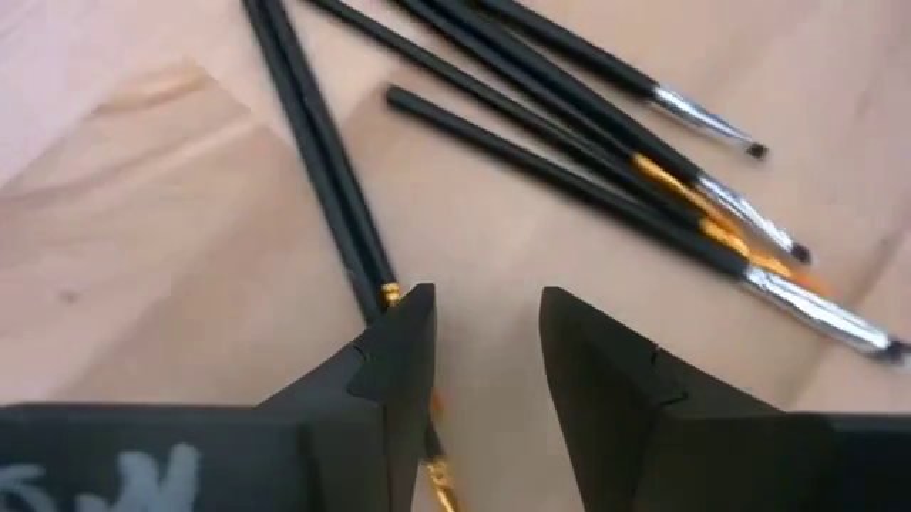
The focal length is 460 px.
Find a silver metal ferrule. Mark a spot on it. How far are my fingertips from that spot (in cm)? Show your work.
Where the fingertips would meet: pixel (496, 336), depth ≈ 10.9 cm
Silver metal ferrule: pixel (833, 320), depth ≈ 12.3 cm
Forward = object depth - fingertip depth = 12.3 - 10.9 = 1.4 cm
Right of the fingertips ≈ 9.3 cm
Down from the fingertips ≈ -0.2 cm
Straight-line distance = √(forward² + right² + down²) = √(1.4² + 9.3² + (-0.2)²) = 9.4 cm
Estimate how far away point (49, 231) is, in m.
0.11
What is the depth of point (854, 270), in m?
0.13
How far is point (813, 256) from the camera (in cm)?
12.8
